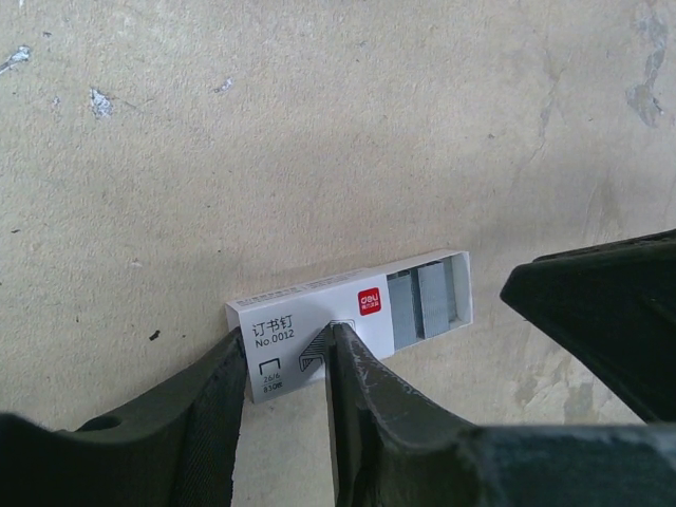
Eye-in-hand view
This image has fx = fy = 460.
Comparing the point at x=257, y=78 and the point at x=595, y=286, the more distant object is the point at x=257, y=78.
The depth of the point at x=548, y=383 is 23.2 centimeters.
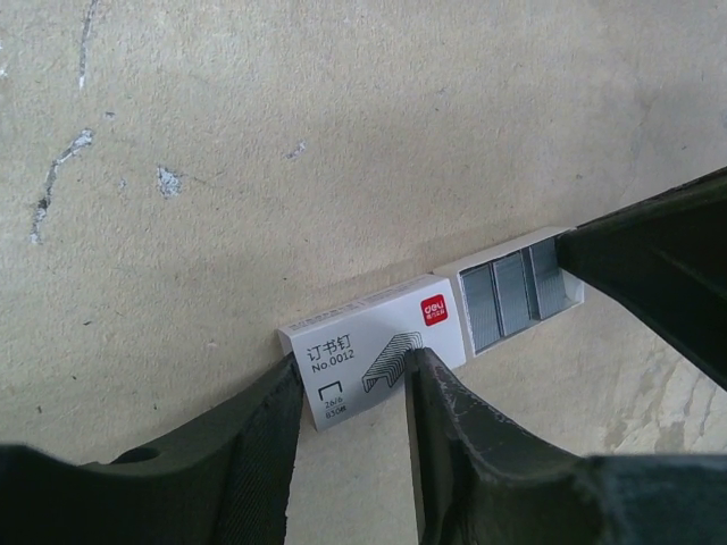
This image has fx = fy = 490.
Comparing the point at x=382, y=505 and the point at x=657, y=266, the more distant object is the point at x=382, y=505.
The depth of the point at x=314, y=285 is 15.1 centimeters.
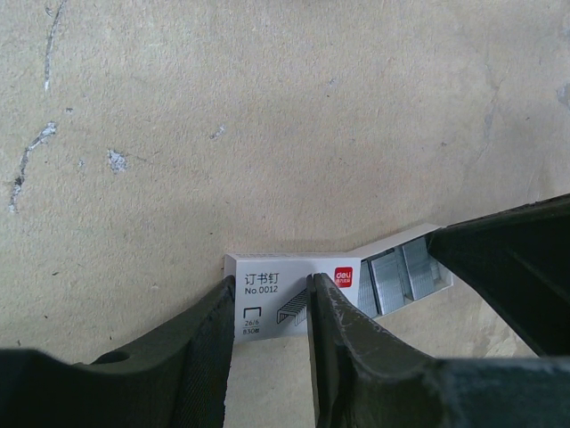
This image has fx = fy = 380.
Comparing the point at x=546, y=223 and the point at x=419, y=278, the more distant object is the point at x=419, y=278.
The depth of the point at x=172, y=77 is 13.6 centimeters.
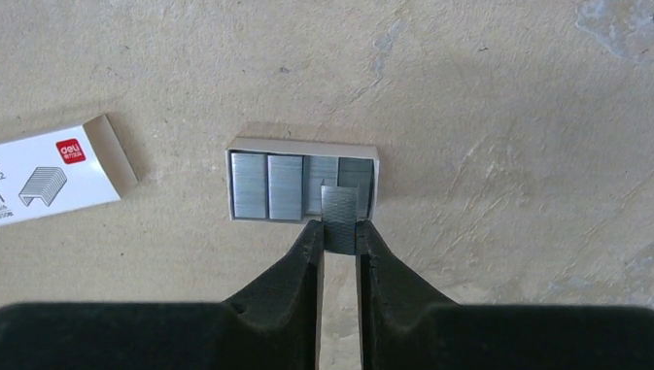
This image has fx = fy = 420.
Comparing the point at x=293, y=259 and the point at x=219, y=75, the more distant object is the point at x=219, y=75.
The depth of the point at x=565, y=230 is 17.3 centimeters.
